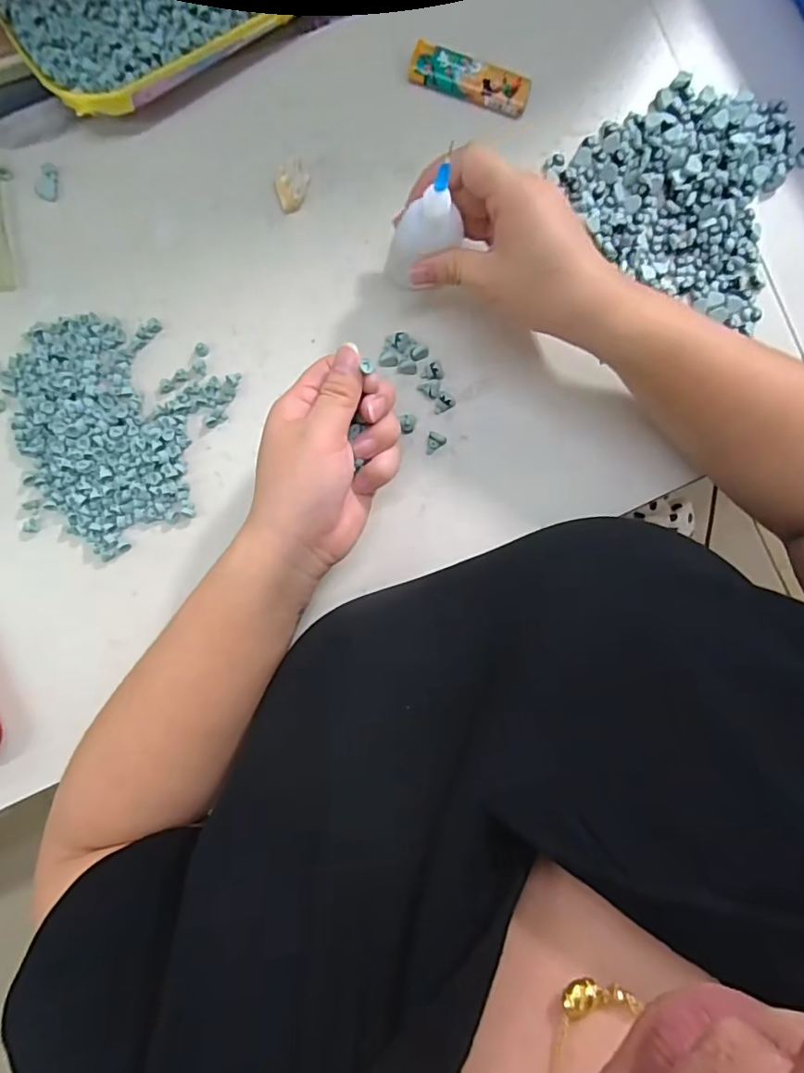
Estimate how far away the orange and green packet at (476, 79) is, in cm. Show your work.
Opposite edges: (410, 58), (528, 99)
Actual size: about 8.2 cm
Apparent size = sqrt((528 - 410)^2 + (99 - 58)^2) = 125 px
Focal length: about 530 px
Distance = focal length * actual size / apparent size = 530 * 8.2 / 125 = 34.8 cm
